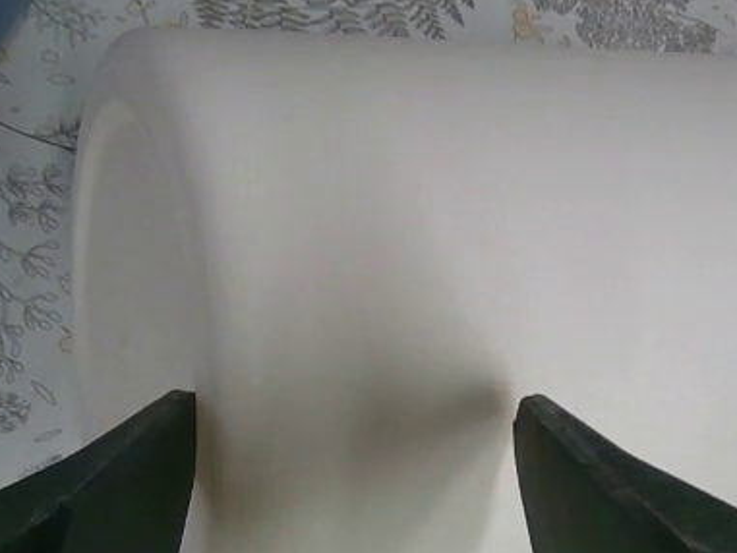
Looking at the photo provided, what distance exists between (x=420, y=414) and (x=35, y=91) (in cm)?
27.8

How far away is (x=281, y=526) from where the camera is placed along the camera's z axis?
0.135 m

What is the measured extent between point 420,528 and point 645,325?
0.066 metres

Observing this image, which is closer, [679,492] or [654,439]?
[679,492]

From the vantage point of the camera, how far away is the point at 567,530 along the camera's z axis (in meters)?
0.111

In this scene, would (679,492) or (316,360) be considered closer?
(679,492)

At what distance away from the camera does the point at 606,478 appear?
98 millimetres

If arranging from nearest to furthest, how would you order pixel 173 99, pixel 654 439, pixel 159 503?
1. pixel 159 503
2. pixel 173 99
3. pixel 654 439

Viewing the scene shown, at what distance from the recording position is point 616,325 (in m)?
0.160

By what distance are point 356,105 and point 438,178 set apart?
0.023 m

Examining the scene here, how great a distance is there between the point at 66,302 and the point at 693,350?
0.863 ft

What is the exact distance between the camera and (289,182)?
0.140 metres

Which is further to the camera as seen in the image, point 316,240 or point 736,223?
point 736,223

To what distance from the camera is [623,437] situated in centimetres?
16.4

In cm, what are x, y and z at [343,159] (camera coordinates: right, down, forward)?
(-0.5, -2.2, 14.4)

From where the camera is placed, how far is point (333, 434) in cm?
13.5

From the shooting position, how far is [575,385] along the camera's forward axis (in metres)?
0.156

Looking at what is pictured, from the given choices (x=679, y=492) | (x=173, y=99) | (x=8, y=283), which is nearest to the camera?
(x=679, y=492)

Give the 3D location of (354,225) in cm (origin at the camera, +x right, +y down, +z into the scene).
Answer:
(-0.2, -0.9, 14.0)

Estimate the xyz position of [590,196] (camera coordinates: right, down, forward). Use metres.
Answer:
(0.047, -0.017, 0.161)

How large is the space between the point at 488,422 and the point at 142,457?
0.222 feet

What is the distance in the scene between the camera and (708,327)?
0.567 feet
